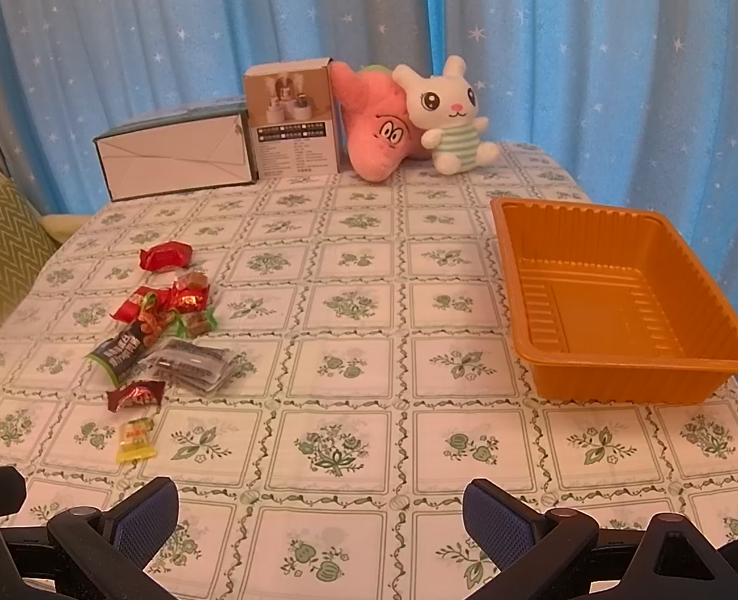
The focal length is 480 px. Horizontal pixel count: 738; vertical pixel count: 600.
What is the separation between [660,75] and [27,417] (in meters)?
1.145

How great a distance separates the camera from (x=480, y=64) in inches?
33.64

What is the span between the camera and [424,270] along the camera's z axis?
1.755 ft

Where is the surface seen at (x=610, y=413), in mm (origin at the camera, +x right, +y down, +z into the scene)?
(195, 83, 353)

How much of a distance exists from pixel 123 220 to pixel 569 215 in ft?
2.132

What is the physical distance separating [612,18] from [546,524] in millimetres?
1011

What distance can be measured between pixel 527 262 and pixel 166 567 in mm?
469

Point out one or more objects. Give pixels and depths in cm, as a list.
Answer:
- orange tray (630, 365): 30.7 cm
- table (454, 438): 34.6 cm

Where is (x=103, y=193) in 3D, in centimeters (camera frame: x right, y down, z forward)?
(-80.0, -35.3, 133.5)

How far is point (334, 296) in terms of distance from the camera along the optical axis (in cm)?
50.2

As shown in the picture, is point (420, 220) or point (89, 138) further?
point (89, 138)

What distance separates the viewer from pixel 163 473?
12.84 inches

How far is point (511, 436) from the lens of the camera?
1.122 ft

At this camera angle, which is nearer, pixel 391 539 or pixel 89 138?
pixel 391 539

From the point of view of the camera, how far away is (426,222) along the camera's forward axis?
0.622 metres

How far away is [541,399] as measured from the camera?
1.219 ft

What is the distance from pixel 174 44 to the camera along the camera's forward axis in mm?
991

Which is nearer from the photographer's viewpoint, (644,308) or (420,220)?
(644,308)
